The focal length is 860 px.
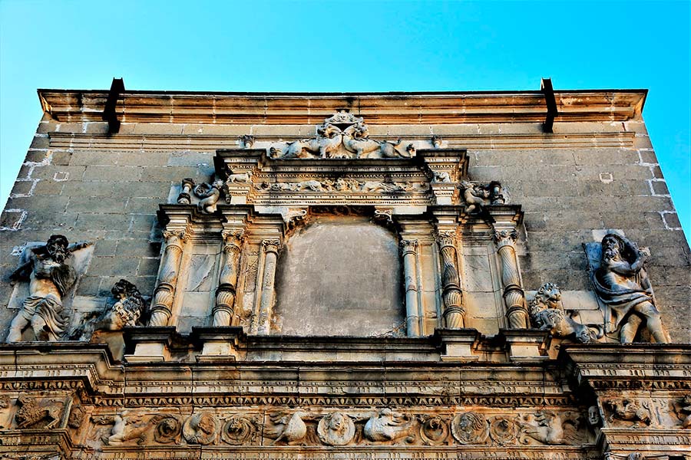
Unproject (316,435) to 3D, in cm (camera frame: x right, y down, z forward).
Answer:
(-25, 181, 755)

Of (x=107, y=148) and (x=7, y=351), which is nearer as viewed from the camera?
(x=7, y=351)

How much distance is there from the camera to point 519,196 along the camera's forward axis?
10312 millimetres

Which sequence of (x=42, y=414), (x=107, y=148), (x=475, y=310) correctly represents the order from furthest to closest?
(x=107, y=148)
(x=475, y=310)
(x=42, y=414)

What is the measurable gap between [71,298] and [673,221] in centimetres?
677

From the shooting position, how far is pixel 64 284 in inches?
358

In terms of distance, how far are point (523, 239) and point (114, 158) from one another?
205 inches

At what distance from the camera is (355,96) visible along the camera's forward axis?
11.5 metres

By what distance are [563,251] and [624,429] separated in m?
2.71

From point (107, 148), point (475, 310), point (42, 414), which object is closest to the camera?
point (42, 414)

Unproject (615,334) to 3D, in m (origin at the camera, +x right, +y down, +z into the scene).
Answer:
(2.71, 1.05, 8.63)

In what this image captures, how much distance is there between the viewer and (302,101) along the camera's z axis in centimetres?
1147

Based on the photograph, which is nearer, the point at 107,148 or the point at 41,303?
the point at 41,303

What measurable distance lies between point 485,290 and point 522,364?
1.35m

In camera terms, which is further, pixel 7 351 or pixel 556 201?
pixel 556 201

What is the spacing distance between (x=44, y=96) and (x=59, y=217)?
227 cm

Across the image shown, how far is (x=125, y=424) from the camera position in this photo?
25.0 feet

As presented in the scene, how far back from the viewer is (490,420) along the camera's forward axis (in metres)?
7.64

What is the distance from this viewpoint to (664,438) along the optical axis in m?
7.27

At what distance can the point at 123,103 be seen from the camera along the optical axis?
11484 millimetres

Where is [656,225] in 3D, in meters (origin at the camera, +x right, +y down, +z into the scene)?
(3.57, -0.05, 9.85)

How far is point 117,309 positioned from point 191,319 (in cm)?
75

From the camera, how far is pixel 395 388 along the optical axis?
25.6 ft
